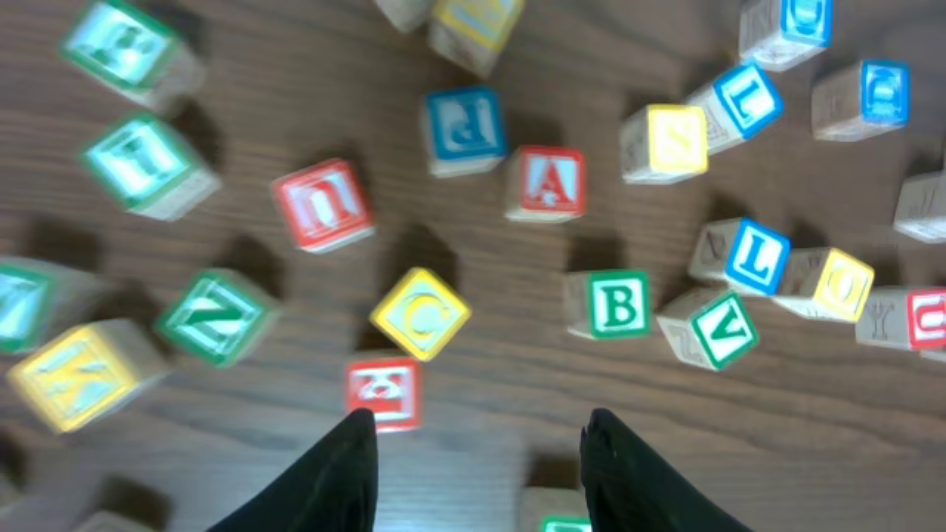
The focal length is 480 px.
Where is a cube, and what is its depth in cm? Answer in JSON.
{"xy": [152, 172], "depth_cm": 18.4}
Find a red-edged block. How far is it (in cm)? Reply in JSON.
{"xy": [320, 198], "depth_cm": 19.6}
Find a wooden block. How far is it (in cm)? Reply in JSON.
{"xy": [862, 95], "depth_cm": 24.7}
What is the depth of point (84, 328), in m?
0.18
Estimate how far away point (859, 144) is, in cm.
28.3
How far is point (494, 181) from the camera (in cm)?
24.1
